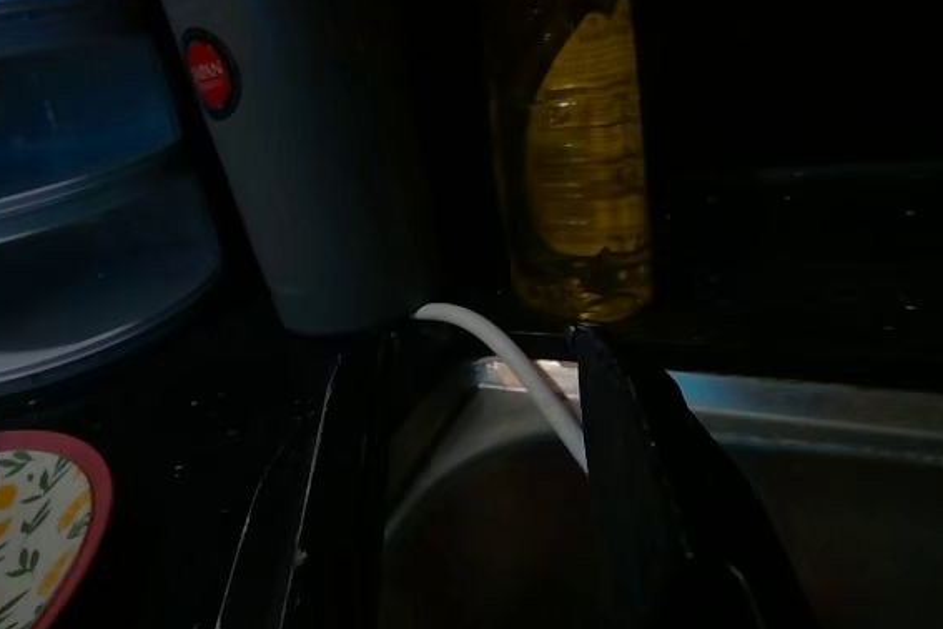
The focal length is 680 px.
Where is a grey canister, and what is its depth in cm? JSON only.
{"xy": [276, 9], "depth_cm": 32.9}
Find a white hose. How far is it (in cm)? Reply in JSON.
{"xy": [554, 408], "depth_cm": 32.3}
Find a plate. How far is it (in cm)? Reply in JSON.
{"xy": [29, 546], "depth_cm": 24.5}
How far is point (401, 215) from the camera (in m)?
0.379
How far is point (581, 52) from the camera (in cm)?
32.8
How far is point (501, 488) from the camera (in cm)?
31.8
